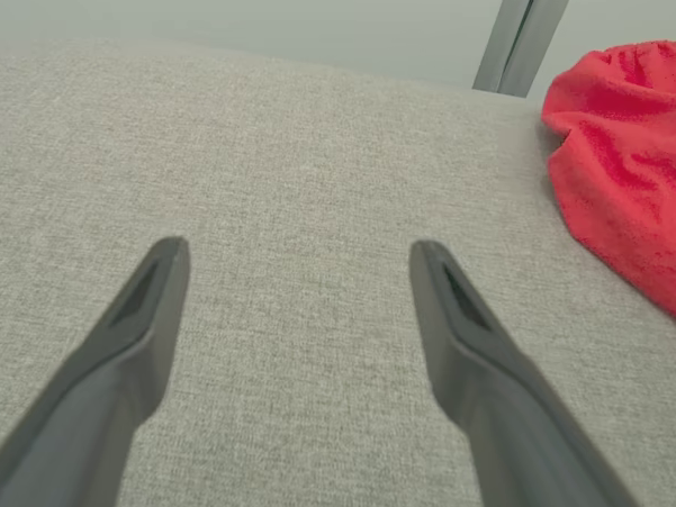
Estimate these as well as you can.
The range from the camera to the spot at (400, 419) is 19.2 centimeters.
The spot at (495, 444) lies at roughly 7.3 centimeters from the camera.
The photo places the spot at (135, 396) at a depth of 8.0 centimeters.
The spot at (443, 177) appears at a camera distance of 30.4 centimeters.
